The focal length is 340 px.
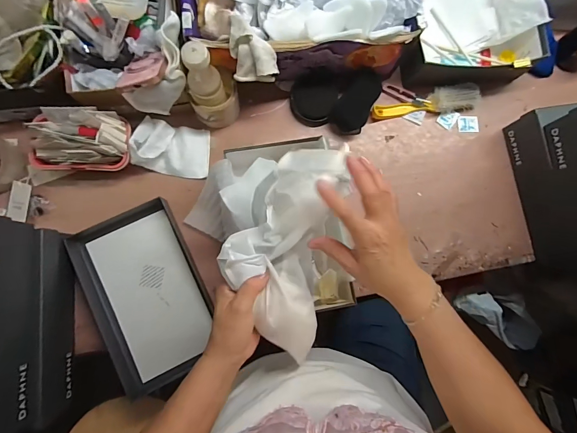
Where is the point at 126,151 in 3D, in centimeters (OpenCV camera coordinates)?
(-28.6, -11.4, 60.4)

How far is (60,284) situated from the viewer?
579mm

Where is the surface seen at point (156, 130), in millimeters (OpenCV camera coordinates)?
(-243, -159, 632)

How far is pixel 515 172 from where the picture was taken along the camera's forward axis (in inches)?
27.55

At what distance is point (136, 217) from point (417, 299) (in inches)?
19.95

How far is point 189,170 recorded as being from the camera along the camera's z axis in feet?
2.162

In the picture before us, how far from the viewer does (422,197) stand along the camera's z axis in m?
0.692

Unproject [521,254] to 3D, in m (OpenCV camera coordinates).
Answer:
(0.474, 0.077, 0.689)

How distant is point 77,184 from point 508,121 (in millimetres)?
882

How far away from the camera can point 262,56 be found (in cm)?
54.9

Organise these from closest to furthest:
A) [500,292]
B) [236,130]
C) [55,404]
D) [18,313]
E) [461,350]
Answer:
[461,350], [18,313], [55,404], [236,130], [500,292]

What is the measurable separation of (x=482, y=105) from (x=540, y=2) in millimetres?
199

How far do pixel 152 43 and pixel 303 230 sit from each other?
1.591ft

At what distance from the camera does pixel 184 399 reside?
0.376 meters

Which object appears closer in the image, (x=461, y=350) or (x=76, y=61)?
(x=461, y=350)

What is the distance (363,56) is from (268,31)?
182mm

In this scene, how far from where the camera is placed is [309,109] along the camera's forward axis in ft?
2.262

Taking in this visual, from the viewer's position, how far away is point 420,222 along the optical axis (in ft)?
2.249

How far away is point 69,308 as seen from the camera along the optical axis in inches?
23.78

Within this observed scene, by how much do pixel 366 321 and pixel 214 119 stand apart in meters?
0.468

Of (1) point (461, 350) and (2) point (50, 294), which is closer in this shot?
(1) point (461, 350)

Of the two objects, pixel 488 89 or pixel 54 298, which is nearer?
pixel 54 298

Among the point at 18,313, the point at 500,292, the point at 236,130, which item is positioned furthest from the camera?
the point at 500,292
